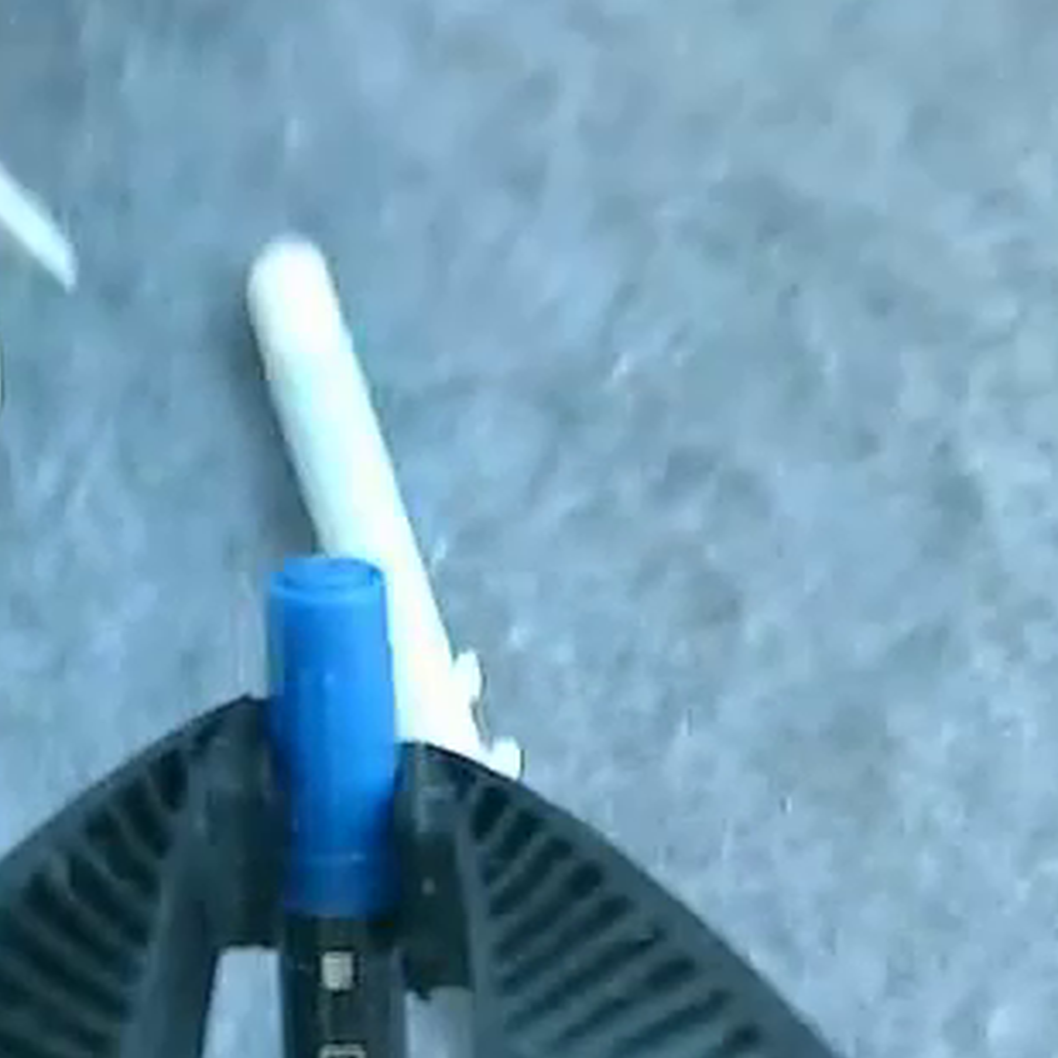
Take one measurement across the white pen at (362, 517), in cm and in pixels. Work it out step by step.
Actual size ≈ 1.2 cm
Edge pixels: (317, 535), (403, 502)
Size in pixels = √((403 - 317)² + (535 - 502)²) = 92 px
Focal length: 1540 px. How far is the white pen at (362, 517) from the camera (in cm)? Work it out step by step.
Distance = focal length · actual size / size in pixels = 1540 · 1.2 / 92 = 20.1 cm
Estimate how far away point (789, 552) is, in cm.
21.7
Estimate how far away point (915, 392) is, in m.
0.224
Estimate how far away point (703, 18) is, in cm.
23.5
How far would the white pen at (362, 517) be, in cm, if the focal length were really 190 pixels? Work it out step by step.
Distance = focal length · actual size / size in pixels = 190 · 1.2 / 92 = 2.5 cm
